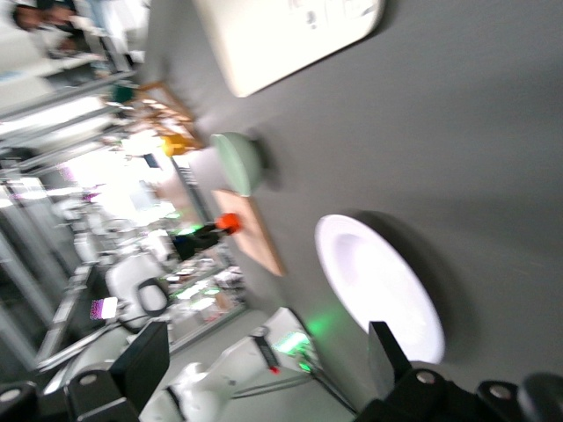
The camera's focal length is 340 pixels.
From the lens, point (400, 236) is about 39.2 cm away.
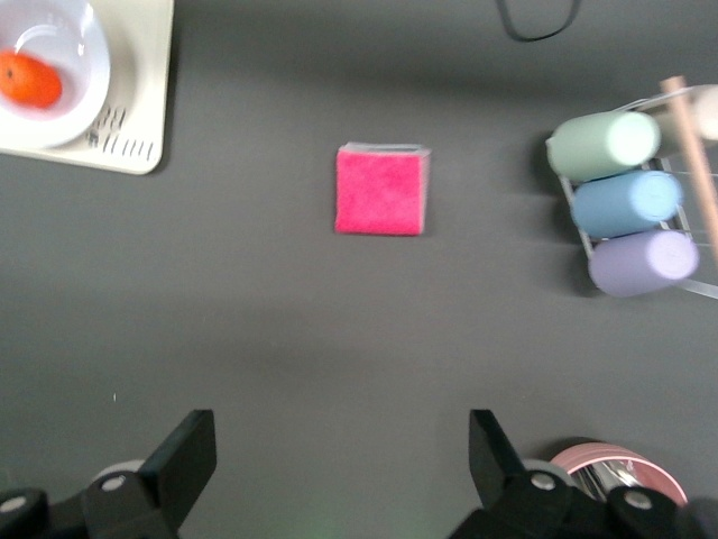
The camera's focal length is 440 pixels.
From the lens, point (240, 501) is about 70.1 cm away.
